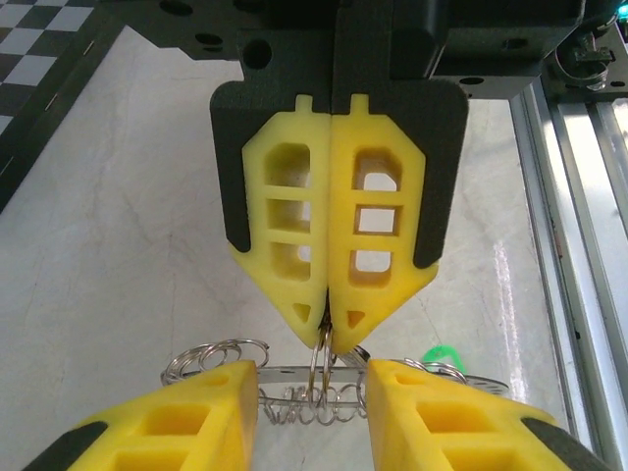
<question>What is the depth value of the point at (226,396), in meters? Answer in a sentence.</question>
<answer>The range from the camera to the point at (226,396) is 0.073m.</answer>
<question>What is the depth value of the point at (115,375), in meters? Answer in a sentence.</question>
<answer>The range from the camera to the point at (115,375) is 0.268m.</answer>
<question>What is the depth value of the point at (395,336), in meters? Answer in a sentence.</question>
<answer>The range from the camera to the point at (395,336) is 0.258m.</answer>
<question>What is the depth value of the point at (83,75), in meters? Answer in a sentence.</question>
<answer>The range from the camera to the point at (83,75) is 0.413m.</answer>
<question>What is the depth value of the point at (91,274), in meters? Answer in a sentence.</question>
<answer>The range from the camera to the point at (91,274) is 0.308m.</answer>
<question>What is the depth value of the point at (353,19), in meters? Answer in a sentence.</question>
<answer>The range from the camera to the point at (353,19) is 0.068m.</answer>
